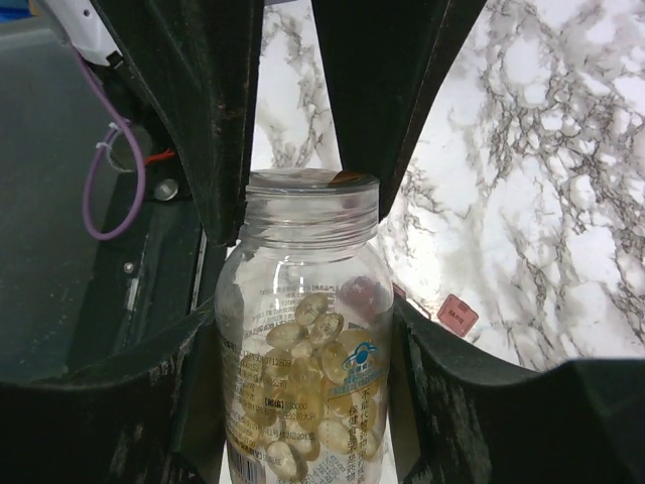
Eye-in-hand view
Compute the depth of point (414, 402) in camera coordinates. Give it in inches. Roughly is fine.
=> Point (414, 402) sits about 4 inches away.
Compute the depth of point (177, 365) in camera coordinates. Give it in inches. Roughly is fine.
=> Point (177, 365) sits about 3 inches away.
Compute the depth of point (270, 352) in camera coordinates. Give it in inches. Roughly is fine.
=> Point (270, 352) sits about 4 inches away.
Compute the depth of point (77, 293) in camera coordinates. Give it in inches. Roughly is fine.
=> Point (77, 293) sits about 17 inches away.
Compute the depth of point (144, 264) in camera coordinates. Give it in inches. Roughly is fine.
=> Point (144, 264) sits about 17 inches away.
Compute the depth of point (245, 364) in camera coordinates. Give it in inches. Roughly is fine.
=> Point (245, 364) sits about 4 inches away.
